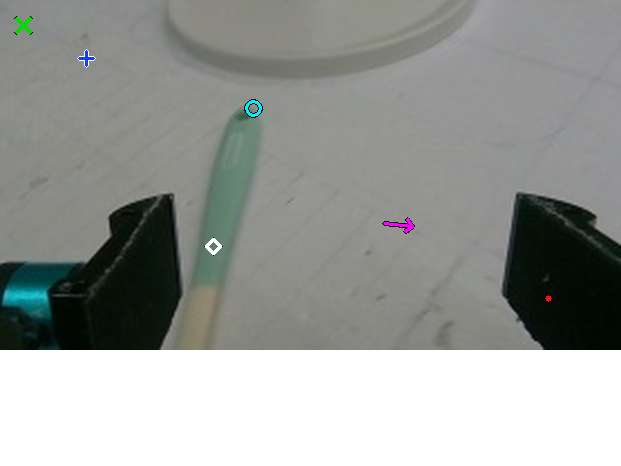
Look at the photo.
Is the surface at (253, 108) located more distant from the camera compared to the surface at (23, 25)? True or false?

false

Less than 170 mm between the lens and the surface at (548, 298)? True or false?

true

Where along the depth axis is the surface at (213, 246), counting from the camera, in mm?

188

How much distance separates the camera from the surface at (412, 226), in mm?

192

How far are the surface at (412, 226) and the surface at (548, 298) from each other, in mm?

103

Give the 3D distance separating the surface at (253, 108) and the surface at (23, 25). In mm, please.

224

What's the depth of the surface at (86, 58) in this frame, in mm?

311

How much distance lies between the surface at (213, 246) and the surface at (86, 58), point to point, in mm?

192

